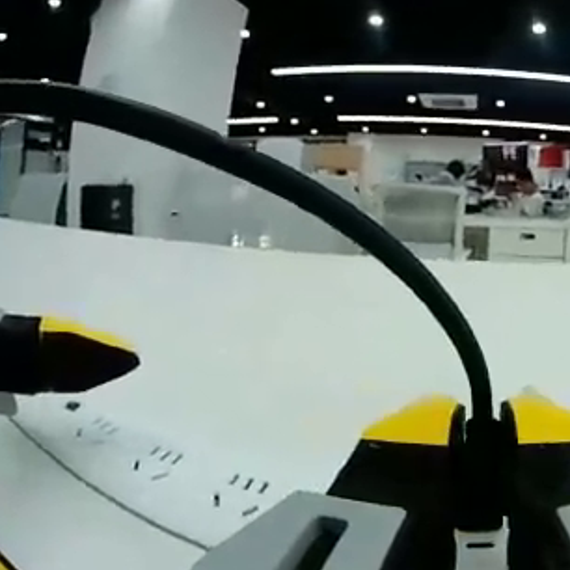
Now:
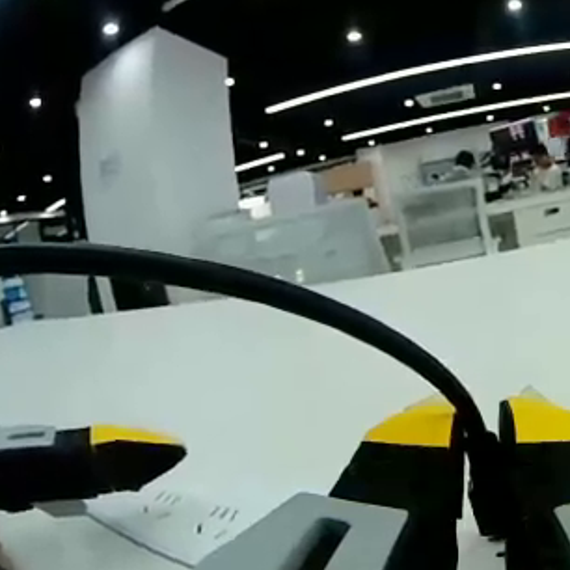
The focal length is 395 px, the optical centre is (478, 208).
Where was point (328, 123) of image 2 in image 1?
[328, 100]
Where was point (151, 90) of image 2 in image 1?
[169, 21]
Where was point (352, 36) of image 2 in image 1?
[374, 19]
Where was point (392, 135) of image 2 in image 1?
[386, 126]
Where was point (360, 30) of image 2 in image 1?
[383, 16]
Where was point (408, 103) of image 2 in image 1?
[411, 99]
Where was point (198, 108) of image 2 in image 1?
[208, 51]
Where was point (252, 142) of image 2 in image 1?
[250, 99]
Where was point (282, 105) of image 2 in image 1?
[288, 70]
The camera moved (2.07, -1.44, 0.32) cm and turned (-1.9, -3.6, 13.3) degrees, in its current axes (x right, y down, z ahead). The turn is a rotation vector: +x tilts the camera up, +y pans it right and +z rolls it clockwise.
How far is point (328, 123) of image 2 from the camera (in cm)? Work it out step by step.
In image 1: (328, 100)
Lens distortion: too large to triangulate
Depth by eye ≈ 471.7 cm
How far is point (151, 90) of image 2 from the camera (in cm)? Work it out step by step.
In image 1: (169, 21)
Lens distortion: too large to triangulate
Depth by eye ≈ 188.1 cm
